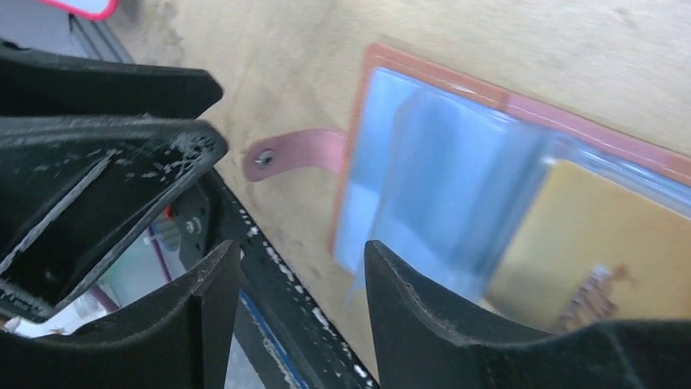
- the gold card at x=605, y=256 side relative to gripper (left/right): Right.
